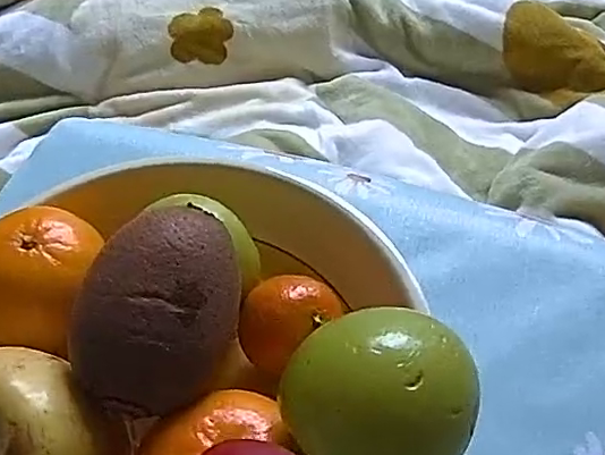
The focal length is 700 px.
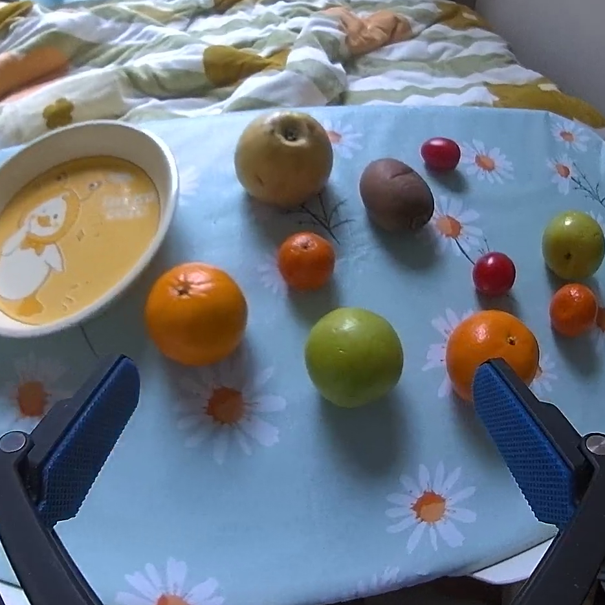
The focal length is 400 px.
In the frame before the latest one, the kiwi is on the left.
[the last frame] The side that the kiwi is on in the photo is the right.
